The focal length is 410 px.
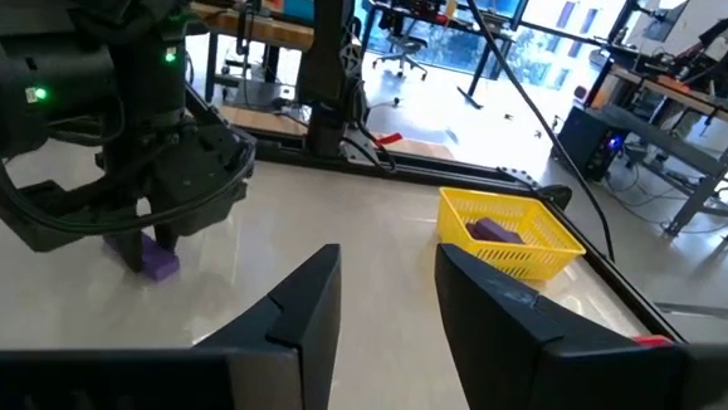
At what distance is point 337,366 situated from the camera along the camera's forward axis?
324mm

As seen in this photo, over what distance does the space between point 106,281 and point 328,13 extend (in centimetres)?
35.8

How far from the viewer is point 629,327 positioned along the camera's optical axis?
1.502 feet

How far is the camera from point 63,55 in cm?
20.0

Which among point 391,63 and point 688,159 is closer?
point 688,159

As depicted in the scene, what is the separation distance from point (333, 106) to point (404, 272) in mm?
252

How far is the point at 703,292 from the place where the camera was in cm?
228.6

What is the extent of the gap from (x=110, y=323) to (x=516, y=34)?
4.775 m

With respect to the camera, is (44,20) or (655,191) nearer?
(44,20)

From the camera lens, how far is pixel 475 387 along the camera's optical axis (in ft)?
0.274

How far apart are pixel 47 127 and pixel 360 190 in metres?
0.401

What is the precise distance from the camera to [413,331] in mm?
375

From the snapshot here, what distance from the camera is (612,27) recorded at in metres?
4.066

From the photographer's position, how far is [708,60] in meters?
3.148

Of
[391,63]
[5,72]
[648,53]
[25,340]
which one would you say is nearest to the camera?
[5,72]

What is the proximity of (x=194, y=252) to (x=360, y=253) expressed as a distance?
0.171m

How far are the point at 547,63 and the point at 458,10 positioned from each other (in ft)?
3.748

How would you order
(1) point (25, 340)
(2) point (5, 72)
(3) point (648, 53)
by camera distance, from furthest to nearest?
(3) point (648, 53) → (1) point (25, 340) → (2) point (5, 72)

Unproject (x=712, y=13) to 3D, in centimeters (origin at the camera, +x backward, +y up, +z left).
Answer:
(-327.5, 155.6, -282.8)

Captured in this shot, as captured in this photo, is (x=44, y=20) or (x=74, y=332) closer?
(x=44, y=20)

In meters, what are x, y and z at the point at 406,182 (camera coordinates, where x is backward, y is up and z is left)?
(-0.632, 0.034, -0.066)

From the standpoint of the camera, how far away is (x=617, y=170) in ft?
11.643

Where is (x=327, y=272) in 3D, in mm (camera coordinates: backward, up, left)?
(-86, -14, 8)
